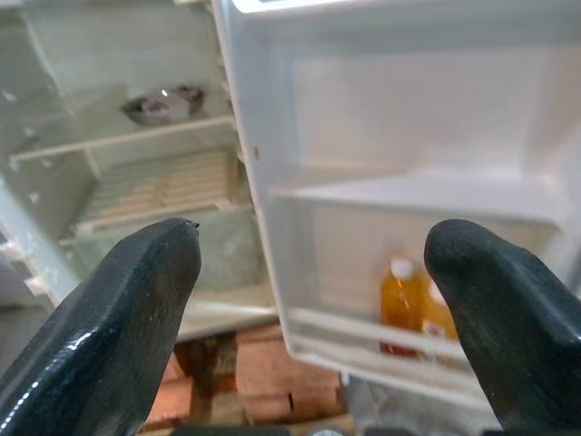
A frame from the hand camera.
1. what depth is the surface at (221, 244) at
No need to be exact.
Around 0.76 m
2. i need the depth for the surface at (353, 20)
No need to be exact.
Around 0.34 m
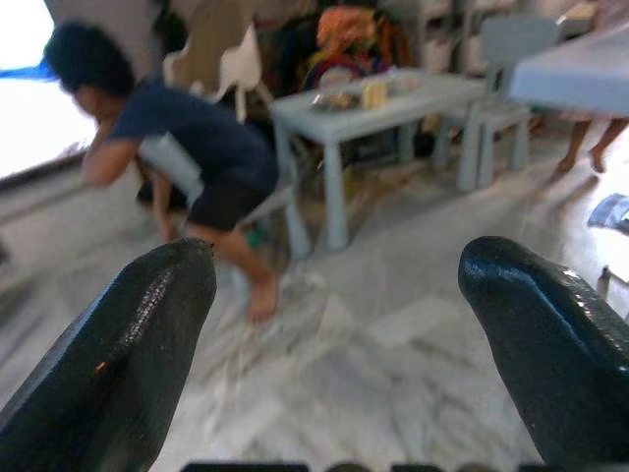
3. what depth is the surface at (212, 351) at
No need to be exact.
Around 1.15 m
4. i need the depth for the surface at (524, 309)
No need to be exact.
Around 0.08 m
